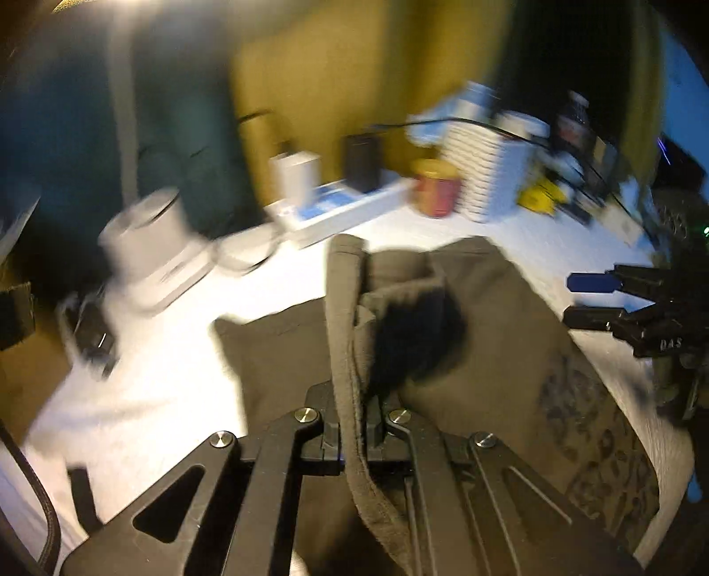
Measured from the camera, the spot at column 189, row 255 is 250 mm away.
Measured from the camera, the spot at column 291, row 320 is 208 mm away.
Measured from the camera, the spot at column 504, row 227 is 317 mm away.
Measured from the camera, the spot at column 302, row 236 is 270 mm away.
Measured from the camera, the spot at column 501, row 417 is 139 mm away.
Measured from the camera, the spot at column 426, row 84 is 274 mm away.
